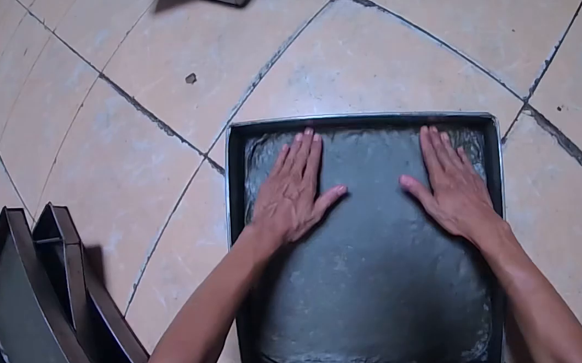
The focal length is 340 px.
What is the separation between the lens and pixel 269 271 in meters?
0.52

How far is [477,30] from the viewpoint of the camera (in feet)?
1.67

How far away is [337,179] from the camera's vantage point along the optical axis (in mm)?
516

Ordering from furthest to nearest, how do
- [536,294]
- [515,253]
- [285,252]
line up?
[285,252], [515,253], [536,294]

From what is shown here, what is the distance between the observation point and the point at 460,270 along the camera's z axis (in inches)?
17.90

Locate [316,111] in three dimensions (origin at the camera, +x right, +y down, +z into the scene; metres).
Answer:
(0.038, -0.115, 0.547)

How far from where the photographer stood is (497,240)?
1.138 ft

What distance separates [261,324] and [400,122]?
394 millimetres

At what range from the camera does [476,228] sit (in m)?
0.37

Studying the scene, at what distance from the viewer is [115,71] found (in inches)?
25.97

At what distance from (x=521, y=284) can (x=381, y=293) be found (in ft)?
0.74

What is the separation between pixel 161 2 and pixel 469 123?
694 mm

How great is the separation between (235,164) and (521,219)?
469 millimetres

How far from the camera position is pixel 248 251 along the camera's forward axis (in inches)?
16.08

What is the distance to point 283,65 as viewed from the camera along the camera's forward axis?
22.45 inches

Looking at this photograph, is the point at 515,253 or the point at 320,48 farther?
the point at 320,48

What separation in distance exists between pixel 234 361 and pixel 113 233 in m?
0.34

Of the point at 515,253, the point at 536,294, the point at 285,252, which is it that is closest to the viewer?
the point at 536,294

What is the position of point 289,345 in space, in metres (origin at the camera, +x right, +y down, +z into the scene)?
(-0.012, 0.263, 0.502)

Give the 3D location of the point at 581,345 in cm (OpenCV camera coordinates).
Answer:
(30.2, 17.0, 22.4)

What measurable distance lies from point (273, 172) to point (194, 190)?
16.4cm

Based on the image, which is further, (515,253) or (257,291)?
(257,291)
